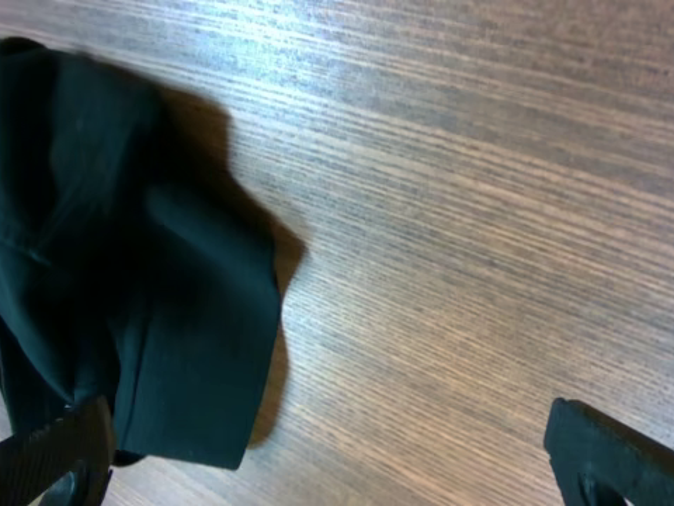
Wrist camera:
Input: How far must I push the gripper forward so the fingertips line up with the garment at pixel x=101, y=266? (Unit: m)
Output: The garment at pixel x=101, y=266 is 0.112 m ahead.
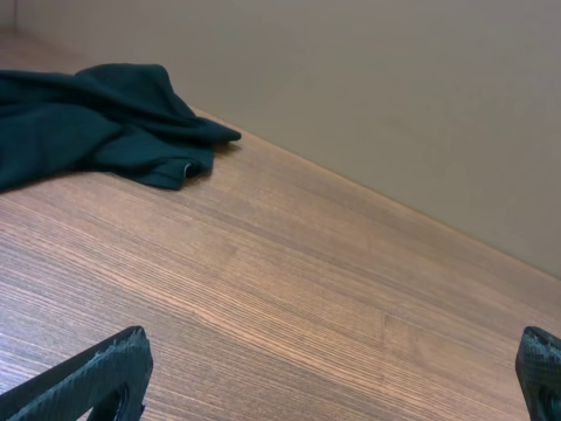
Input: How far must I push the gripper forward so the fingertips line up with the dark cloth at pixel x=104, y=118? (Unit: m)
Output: The dark cloth at pixel x=104, y=118 is 0.327 m ahead.
